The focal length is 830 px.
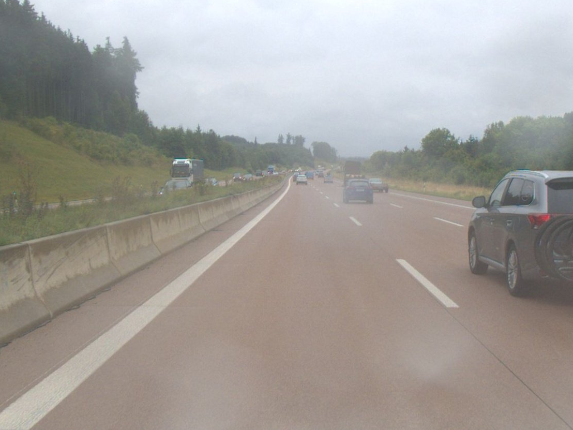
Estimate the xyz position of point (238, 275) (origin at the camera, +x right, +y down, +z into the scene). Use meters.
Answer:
(-0.76, 0.91, 13.41)

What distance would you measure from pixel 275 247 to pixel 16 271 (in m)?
10.1

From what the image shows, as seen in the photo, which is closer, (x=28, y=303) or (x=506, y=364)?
(x=506, y=364)

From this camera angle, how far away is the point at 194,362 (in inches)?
281

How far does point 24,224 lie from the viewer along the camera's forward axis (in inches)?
444

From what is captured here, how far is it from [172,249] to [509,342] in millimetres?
10244

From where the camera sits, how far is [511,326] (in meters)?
8.78

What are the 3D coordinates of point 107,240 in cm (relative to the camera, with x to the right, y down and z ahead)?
(-263, 36, 1245)

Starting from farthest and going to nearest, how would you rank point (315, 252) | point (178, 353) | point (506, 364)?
point (315, 252) → point (178, 353) → point (506, 364)

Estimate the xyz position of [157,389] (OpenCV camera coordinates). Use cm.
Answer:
(-93, 120, 618)

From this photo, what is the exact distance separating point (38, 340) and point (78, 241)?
3107 mm

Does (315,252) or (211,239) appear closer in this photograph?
(315,252)

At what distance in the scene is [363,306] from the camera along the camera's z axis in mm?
10130

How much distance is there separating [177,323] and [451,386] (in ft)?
11.6

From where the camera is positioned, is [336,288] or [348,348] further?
[336,288]

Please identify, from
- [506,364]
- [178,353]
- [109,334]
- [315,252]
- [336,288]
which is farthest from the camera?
[315,252]

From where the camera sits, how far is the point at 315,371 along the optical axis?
22.3 ft

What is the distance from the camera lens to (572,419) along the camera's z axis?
5.45 metres

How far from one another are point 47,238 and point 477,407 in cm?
629

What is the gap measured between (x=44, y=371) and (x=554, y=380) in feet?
13.2

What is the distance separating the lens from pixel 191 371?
266 inches

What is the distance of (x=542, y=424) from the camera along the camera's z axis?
5.33m

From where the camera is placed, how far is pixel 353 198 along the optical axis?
1965 inches
